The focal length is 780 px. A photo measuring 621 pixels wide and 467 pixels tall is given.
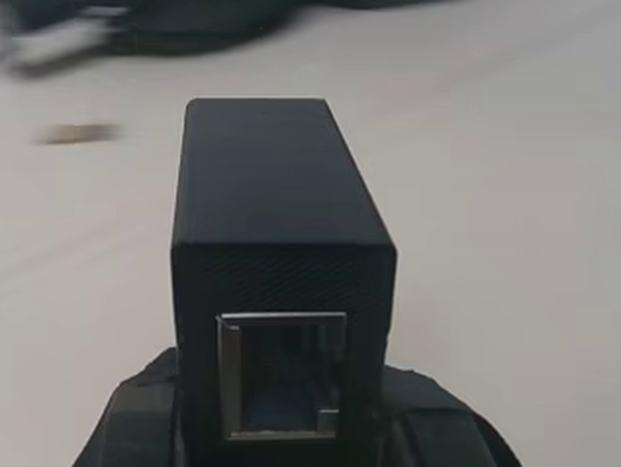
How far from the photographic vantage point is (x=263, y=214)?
74mm

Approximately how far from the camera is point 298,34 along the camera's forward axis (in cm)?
38.9

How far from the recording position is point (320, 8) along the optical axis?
0.42m

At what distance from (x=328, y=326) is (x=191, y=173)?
0.03 metres

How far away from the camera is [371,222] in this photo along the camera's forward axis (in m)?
0.07

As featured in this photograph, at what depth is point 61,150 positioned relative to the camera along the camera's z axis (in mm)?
294

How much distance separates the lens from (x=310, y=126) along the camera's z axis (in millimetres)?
102

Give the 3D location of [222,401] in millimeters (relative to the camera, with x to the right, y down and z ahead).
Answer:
(-8, 16, 71)

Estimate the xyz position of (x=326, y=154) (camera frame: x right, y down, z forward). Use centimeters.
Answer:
(0.2, -0.9, 9.2)

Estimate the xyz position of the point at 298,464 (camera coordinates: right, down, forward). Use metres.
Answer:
(-0.001, 0.022, 0.073)

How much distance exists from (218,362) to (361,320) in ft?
0.04

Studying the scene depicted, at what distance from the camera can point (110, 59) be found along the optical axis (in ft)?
1.20

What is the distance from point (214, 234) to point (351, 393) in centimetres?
1.9

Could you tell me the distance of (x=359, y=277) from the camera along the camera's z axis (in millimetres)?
70

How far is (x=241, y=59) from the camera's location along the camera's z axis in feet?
1.20
